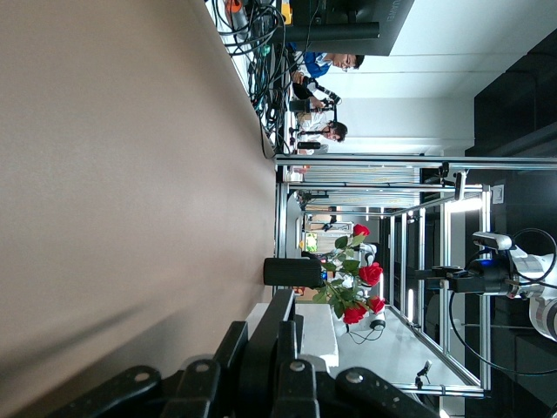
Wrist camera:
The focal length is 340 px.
Please report the distance between the lens and the point at (x=270, y=215). Give it in centimeters. No need to be exact.
=> Maybe 130 centimetres.
Which has the lower depth value, the point at (x=111, y=241) or the point at (x=164, y=368)?
=> Should be the point at (x=111, y=241).
What distance separates the point at (x=454, y=380) from the camera (centimeters)? No need to be exact.
=> Close to 205 centimetres.
